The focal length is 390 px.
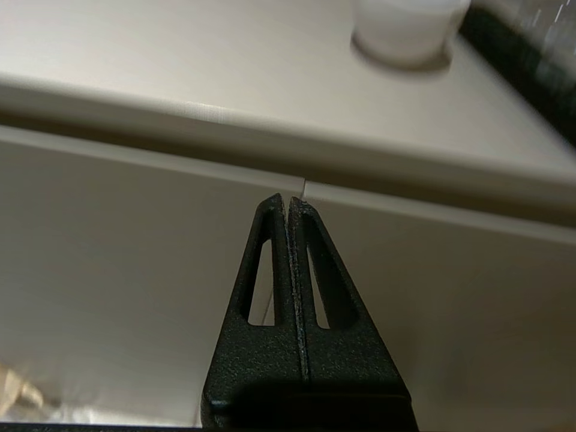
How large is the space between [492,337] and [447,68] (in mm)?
279

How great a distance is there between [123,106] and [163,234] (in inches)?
4.96

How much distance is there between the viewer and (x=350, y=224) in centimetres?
29.4

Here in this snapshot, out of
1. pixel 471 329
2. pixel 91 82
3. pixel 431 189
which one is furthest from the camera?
pixel 471 329

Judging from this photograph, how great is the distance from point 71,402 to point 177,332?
75.0cm

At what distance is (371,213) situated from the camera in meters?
0.282

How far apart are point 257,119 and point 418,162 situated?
0.103 metres

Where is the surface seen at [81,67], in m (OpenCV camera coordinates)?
(-0.127, -0.091, 0.229)

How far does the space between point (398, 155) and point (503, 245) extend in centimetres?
12.0

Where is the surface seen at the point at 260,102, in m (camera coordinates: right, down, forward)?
(-0.017, -0.069, 0.238)

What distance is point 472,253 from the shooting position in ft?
1.012

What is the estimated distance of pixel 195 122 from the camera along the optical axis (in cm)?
23.5

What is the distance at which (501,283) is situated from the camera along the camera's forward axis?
335 mm

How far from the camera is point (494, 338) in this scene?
0.414m

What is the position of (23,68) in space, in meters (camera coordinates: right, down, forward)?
(-0.159, -0.089, 0.221)

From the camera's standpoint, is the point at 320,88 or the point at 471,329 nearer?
the point at 320,88

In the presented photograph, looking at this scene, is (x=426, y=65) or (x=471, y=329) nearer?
(x=426, y=65)

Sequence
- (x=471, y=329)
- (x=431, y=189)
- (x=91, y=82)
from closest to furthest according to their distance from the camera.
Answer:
(x=91, y=82) < (x=431, y=189) < (x=471, y=329)

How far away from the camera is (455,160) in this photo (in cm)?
24.5

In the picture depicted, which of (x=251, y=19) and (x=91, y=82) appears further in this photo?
(x=251, y=19)

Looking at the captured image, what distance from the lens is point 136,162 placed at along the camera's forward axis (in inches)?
10.16

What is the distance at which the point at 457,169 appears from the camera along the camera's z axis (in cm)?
25.2

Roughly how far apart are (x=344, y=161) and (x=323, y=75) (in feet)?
0.200
